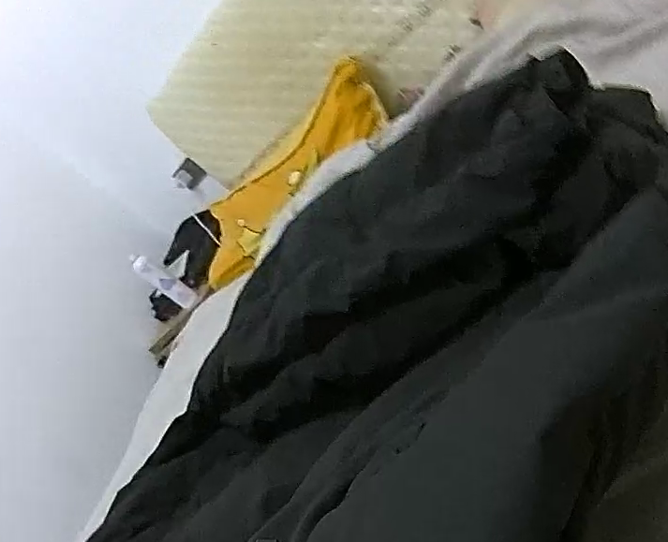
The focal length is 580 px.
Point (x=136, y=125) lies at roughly 1.763 m from the camera.
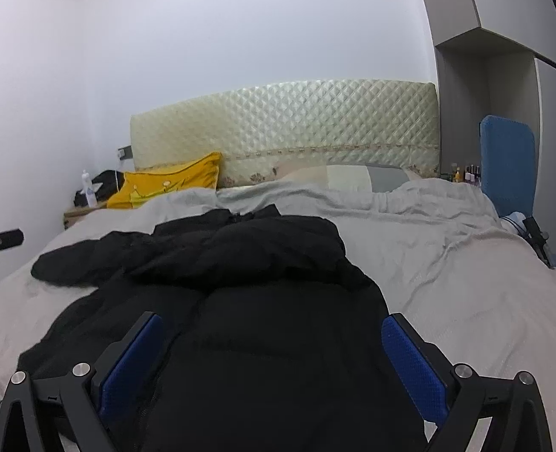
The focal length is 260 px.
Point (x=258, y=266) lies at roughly 0.432 m from the camera.
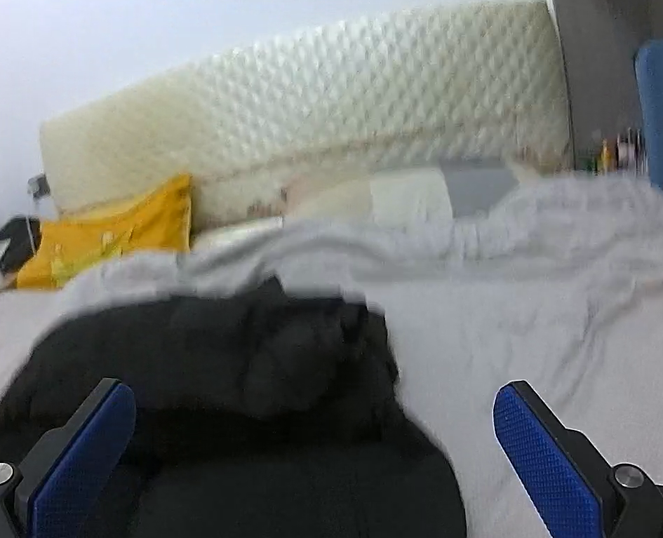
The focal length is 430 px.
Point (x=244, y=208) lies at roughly 1.293 m from the camera.
